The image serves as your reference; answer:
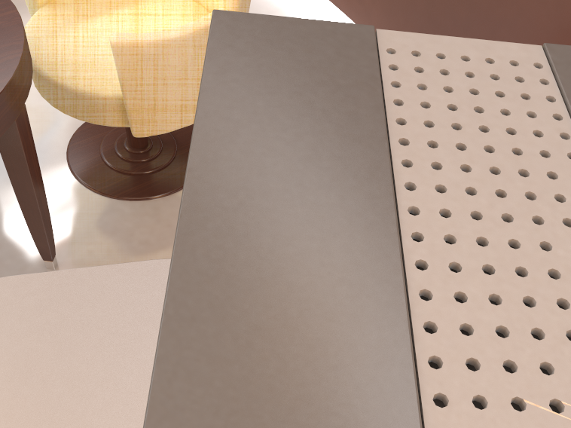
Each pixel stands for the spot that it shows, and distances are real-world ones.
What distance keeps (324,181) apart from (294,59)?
84 millimetres

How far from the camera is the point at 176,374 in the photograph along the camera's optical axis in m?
0.21

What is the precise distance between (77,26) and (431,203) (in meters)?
1.94

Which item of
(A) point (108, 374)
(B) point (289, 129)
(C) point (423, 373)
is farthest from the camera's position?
(A) point (108, 374)

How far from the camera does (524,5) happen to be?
78.9 inches

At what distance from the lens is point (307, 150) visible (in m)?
0.29

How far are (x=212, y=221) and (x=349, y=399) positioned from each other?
0.29 feet

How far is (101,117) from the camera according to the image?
1.88m

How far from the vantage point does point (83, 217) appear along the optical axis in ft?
7.00

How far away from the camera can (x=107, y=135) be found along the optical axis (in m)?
2.37

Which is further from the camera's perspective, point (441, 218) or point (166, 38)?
point (166, 38)

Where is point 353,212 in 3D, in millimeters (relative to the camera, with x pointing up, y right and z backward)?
(0, 27, -267)

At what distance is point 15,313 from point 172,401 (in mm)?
459

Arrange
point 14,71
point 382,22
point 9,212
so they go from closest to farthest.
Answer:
point 14,71 → point 9,212 → point 382,22

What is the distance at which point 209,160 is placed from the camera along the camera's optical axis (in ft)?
0.92

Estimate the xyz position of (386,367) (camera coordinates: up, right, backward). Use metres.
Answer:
(-0.05, 0.03, -0.22)

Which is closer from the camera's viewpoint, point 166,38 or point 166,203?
point 166,38

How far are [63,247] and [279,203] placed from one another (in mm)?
1903

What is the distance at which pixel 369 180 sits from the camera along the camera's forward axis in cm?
28

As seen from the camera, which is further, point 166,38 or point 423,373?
point 166,38

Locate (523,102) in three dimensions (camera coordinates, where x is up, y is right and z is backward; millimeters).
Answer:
(55, 118, -329)

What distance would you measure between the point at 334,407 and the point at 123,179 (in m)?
2.11

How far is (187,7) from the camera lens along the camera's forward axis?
214cm
